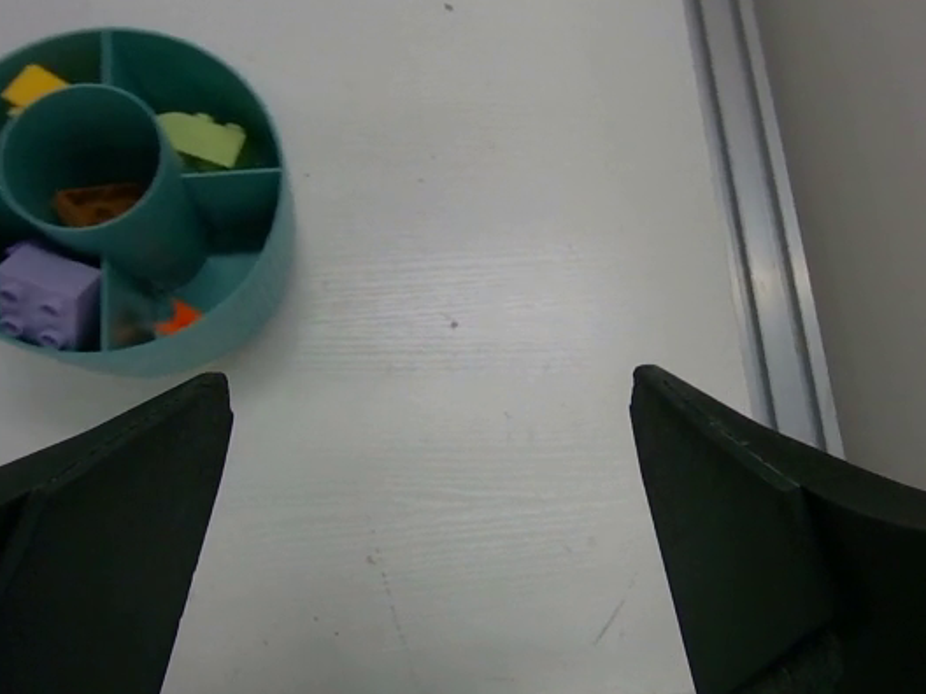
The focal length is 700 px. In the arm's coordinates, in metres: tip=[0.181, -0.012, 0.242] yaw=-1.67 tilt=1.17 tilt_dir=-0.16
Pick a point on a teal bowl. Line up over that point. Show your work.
Teal bowl: at (207, 235)
Spot straight below the gripper: (394, 453)
Error right in the image ≈ -0.093 m
Error up in the image ≈ 0.101 m
Image right, in the arm's axes = (cos(yaw), sin(yaw)) = (cos(-1.67), sin(-1.67)) = (-0.099, -0.995)
Image up, in the arm's axes = (-sin(yaw), cos(yaw)) = (0.995, -0.099)
Move = error right × image right + error up × image up = -0.093 × (-0.099, -0.995) + 0.101 × (0.995, -0.099) = (0.110, 0.083) m
New position = tip + move = (0.181, -0.012) + (0.110, 0.083) = (0.291, 0.071) m
Length of the move = √(0.110² + 0.083²) = 0.138 m
Already lined up (within 0.02 m)? 0.138 ≥ 0.02, so no
